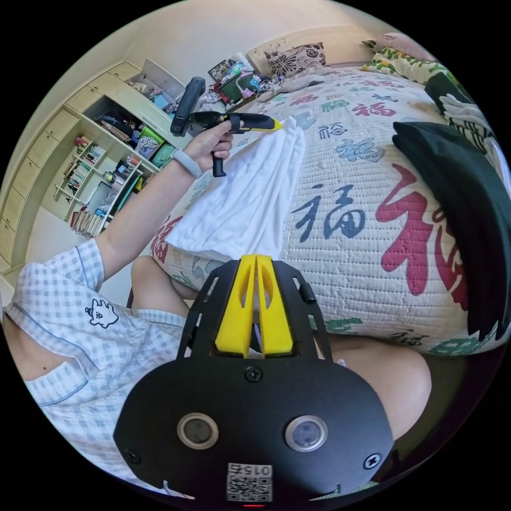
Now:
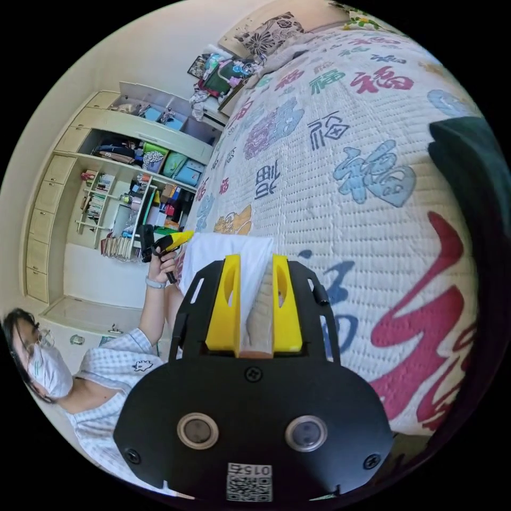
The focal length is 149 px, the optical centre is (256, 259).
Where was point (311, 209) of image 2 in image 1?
[320, 165]
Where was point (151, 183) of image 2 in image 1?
[139, 167]
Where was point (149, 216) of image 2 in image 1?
[126, 201]
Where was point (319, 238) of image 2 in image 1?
[327, 177]
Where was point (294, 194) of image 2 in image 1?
[307, 159]
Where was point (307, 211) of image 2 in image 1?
[318, 166]
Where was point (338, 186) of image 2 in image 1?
[338, 154]
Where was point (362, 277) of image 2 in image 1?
[359, 191]
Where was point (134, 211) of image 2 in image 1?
[114, 190]
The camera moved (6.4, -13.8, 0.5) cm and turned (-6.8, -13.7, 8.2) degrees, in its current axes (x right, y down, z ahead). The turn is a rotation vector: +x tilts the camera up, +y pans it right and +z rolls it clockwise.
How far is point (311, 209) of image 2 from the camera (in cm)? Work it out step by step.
In image 1: (320, 165)
Lens distortion: too large to triangulate
Depth by eye ≈ 15.2 cm
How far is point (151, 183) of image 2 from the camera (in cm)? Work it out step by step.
In image 1: (139, 167)
Lens distortion: too large to triangulate
Depth by eye ≈ 159.4 cm
